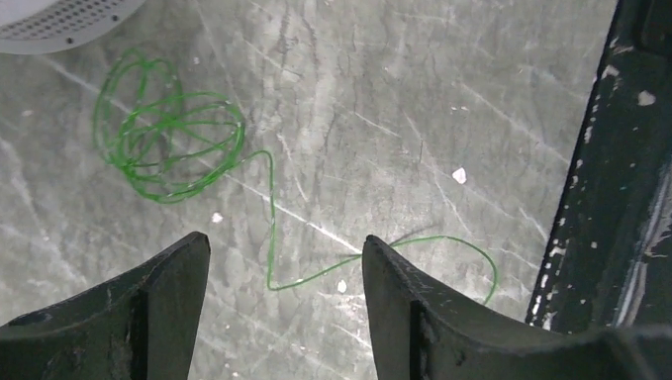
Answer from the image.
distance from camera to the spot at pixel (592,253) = 0.308 meters.
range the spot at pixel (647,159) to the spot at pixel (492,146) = 0.108 meters.
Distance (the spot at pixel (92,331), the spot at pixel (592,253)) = 0.325 meters.
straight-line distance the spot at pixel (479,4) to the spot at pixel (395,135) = 0.095 meters.
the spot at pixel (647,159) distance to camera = 0.301 meters.
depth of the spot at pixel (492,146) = 0.287 meters.
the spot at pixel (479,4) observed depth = 0.270 meters.
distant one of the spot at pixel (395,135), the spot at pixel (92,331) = The spot at pixel (395,135).
